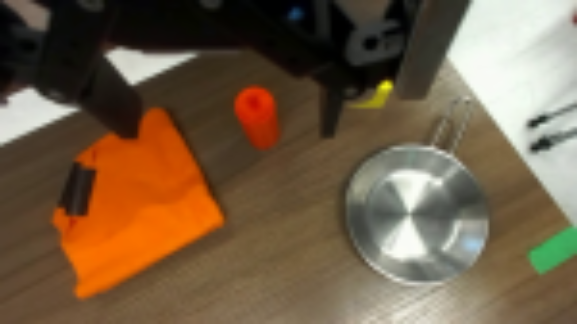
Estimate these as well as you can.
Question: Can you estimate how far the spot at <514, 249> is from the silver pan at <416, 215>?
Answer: around 10.0 cm

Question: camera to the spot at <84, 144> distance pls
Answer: around 38.2 cm

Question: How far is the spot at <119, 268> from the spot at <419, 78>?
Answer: around 34.1 cm

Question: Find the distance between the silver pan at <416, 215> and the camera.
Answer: around 34.4 cm

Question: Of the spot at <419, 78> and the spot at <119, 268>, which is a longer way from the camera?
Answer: the spot at <119, 268>

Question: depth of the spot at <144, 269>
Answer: around 33.8 cm

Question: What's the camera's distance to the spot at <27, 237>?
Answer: around 35.5 cm

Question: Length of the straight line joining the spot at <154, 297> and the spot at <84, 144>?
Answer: around 19.3 cm

